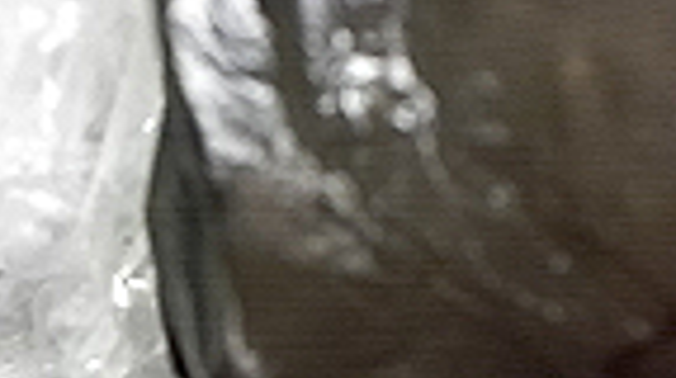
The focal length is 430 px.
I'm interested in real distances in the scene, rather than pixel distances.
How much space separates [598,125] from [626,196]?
0.02m

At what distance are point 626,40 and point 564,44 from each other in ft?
0.04

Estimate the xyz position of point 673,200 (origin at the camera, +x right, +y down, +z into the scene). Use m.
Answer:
(0.067, 0.002, 0.089)

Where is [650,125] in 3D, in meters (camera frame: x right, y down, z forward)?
(0.061, -0.013, 0.088)

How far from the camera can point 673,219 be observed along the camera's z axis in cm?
8.9

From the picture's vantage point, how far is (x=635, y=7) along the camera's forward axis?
85 mm

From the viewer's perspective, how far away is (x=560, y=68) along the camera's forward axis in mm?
86

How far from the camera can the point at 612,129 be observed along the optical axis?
0.09 meters

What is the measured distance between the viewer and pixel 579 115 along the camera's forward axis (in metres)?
0.09

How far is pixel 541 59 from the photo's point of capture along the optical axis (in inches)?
3.37

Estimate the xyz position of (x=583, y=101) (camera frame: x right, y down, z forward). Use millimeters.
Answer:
(48, -17, 87)

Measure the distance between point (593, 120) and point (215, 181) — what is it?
0.07 metres

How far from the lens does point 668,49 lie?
0.09 meters

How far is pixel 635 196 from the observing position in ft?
0.29

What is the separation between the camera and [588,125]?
8.8 cm
